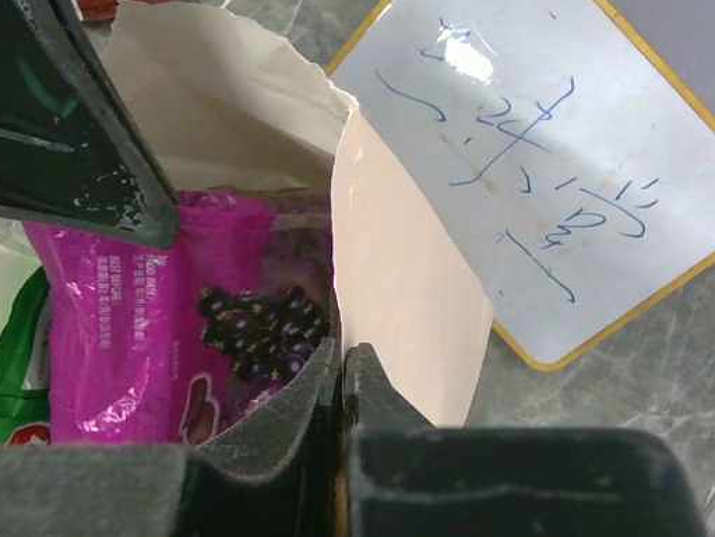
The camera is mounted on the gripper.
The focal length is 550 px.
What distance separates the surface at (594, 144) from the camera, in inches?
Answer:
It's about 15.1 in away.
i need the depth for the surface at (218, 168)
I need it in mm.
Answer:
Maybe 242 mm.
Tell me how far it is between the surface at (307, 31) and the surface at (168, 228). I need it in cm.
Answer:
Approximately 36.7 cm.
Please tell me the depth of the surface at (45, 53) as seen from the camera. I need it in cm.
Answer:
Roughly 14.8 cm.
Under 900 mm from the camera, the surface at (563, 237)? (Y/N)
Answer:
Y
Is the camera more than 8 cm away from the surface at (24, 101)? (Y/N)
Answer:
Y
